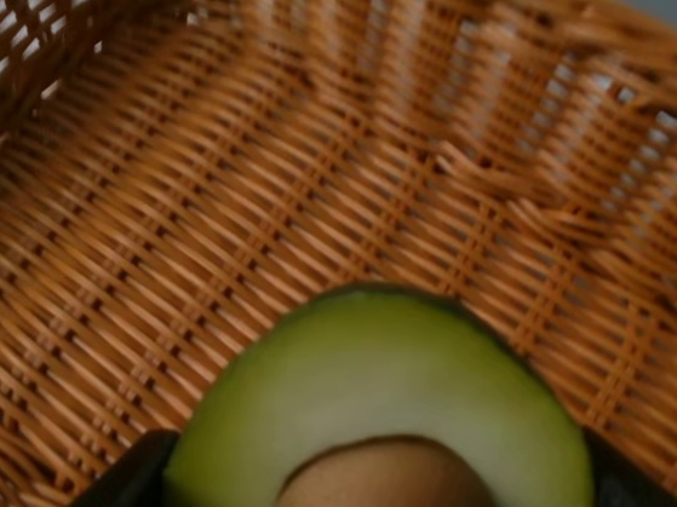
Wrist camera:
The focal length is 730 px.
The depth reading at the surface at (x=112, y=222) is 22.0 cm.
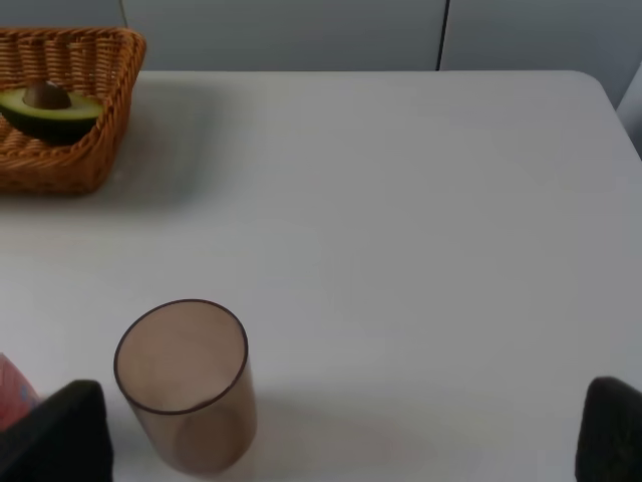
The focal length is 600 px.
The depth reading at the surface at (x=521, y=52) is 73.0 cm.
